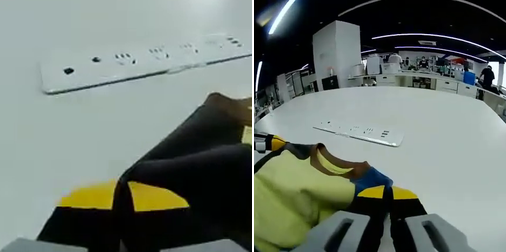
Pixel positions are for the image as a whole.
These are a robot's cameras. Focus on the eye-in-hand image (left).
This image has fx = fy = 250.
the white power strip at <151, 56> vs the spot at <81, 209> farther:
The white power strip at <151, 56>
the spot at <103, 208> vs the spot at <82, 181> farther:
The spot at <82, 181>
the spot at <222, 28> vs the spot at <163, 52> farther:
The spot at <222, 28>
